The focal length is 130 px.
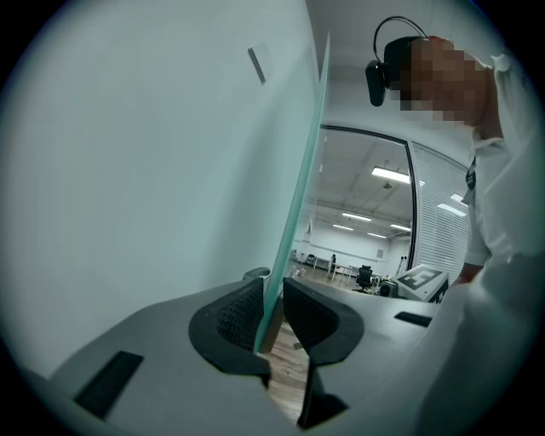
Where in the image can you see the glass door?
[301, 187]

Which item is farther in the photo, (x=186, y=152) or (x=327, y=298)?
(x=186, y=152)

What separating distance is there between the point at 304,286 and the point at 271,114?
0.345 m

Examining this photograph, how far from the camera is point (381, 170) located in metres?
2.107

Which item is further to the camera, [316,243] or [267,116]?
[316,243]

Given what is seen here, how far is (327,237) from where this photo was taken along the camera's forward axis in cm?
446.2

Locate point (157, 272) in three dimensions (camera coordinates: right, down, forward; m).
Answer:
(-0.139, 0.067, 0.119)

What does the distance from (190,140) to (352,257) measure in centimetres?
527.7

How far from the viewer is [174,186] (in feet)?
0.409

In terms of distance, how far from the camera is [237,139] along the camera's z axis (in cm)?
19.5

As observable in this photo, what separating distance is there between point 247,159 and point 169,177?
150mm

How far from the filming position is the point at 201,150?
14.4 centimetres

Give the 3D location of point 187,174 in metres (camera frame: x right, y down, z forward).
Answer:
(-0.103, -0.052, 0.137)

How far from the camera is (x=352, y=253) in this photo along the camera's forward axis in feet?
13.665

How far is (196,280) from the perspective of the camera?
179 millimetres

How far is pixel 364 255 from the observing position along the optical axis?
4.053 metres

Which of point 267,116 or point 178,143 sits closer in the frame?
point 178,143

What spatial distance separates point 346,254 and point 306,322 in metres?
5.088
